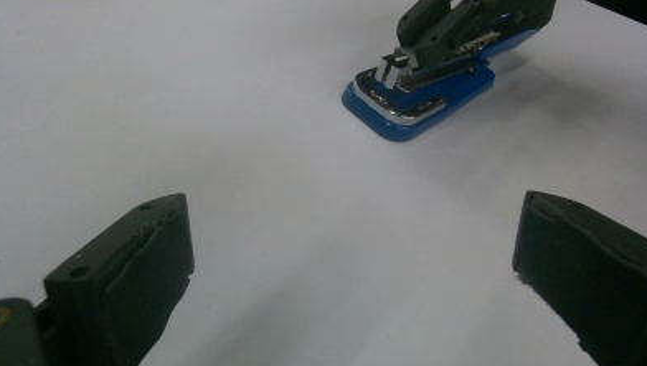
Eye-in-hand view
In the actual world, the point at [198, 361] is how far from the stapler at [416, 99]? 7.6 in.
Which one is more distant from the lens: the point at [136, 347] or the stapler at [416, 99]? The stapler at [416, 99].
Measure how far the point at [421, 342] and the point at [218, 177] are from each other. 4.9 in.
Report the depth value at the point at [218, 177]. 7.3 in.
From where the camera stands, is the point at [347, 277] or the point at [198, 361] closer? The point at [198, 361].
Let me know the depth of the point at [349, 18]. 13.1 in.
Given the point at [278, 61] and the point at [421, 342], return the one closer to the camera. The point at [421, 342].
